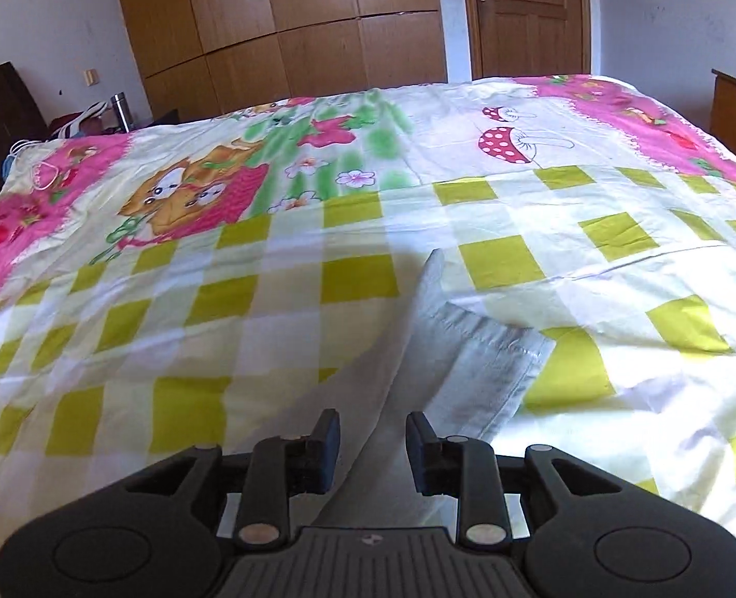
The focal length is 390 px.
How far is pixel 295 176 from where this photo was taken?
18.16 inches

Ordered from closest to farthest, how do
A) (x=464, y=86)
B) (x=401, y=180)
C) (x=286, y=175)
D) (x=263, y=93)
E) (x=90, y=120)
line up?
(x=401, y=180), (x=286, y=175), (x=464, y=86), (x=90, y=120), (x=263, y=93)

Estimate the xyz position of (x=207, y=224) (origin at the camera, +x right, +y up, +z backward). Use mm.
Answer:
(-188, 90, -420)

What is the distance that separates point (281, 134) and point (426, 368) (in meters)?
0.599

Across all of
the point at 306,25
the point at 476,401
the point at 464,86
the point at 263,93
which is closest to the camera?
the point at 476,401

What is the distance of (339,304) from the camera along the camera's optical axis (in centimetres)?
27.2

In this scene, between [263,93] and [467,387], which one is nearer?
[467,387]

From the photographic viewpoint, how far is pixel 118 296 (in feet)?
1.112

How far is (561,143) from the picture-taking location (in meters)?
0.436

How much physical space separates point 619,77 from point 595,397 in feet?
9.483

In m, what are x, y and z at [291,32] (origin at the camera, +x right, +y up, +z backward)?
(-0.399, 1.409, -1.651)

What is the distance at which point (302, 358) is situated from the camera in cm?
23.6

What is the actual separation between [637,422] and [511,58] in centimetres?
283.2

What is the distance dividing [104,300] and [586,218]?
481mm

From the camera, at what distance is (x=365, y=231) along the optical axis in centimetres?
34.0

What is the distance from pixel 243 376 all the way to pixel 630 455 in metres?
0.227

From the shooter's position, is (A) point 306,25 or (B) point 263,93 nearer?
(A) point 306,25

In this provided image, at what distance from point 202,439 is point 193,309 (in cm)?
13.1

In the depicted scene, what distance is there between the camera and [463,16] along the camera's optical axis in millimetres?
2002

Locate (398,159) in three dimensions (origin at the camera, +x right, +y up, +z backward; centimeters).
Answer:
(3.7, 17.3, -45.6)

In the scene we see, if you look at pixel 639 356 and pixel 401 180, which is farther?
pixel 401 180

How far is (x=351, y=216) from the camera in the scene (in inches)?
14.31

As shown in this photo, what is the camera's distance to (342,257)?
1.038 feet
